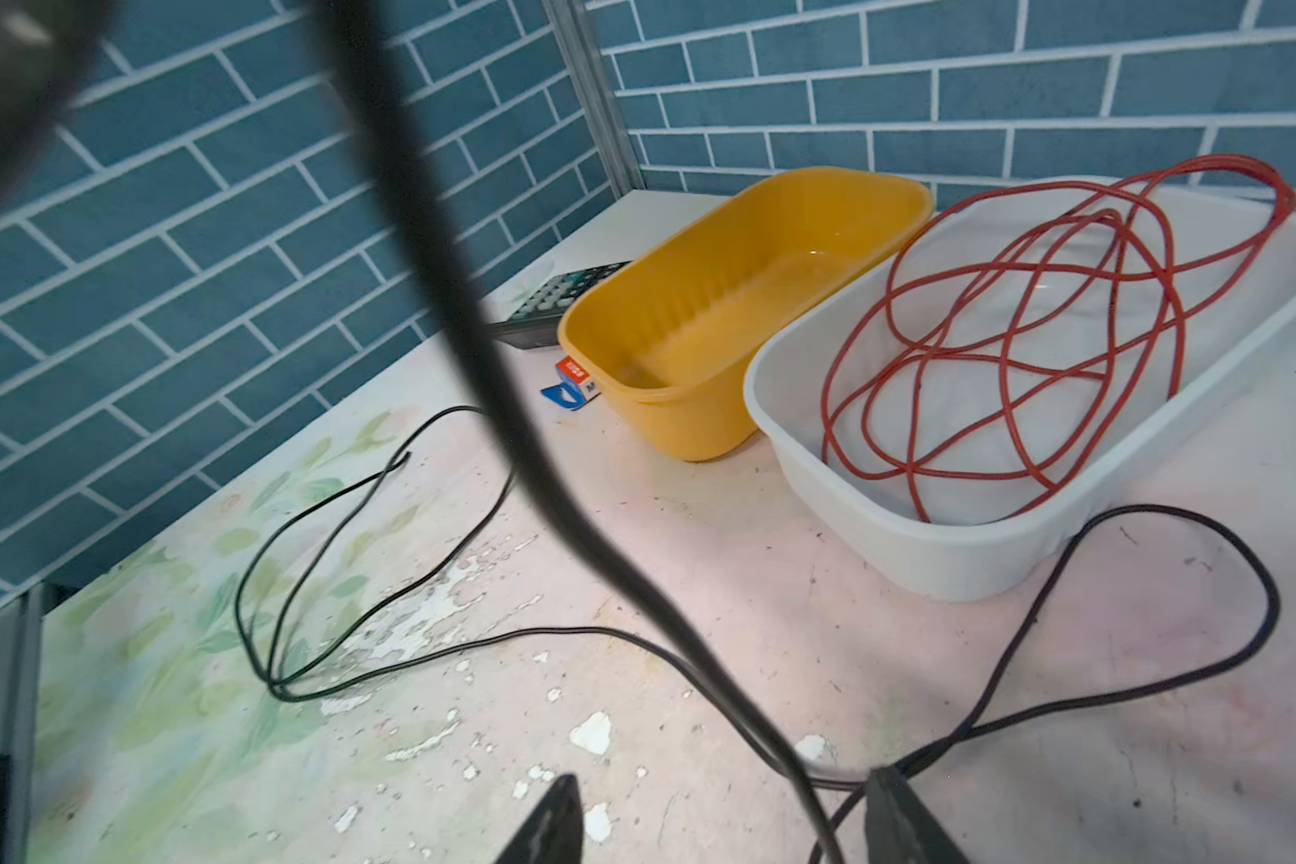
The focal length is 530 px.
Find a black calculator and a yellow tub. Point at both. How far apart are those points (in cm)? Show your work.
Black calculator: at (540, 306), depth ≈ 49.4 cm
Yellow tub: at (666, 332), depth ≈ 42.8 cm
Difference across the image ≈ 13.0 cm
Depth difference = 49.4 - 42.8 = 6.6 cm
Total distance = sqrt(difference across the image^2 + depth difference^2) = sqrt(13.0^2 + 6.6^2) = 14.6 cm
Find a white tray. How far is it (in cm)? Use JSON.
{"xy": [964, 558], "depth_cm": 19.3}
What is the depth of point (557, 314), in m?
0.471
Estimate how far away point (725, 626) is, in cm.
26.1
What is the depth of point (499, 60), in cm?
59.5
